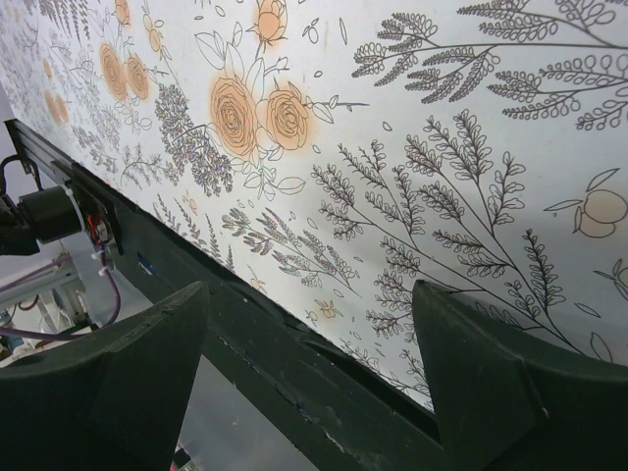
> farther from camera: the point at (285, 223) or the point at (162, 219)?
The point at (162, 219), by depth.
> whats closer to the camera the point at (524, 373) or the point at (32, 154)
The point at (524, 373) sits closer.
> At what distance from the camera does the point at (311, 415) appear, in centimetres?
I'd estimate 26.4 cm.
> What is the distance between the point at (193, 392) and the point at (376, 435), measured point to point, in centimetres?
31.6 cm or so.
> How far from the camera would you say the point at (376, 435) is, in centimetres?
Its depth is about 21.9 cm.
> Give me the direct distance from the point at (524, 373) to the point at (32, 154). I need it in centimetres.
Estimated: 78.1 cm.
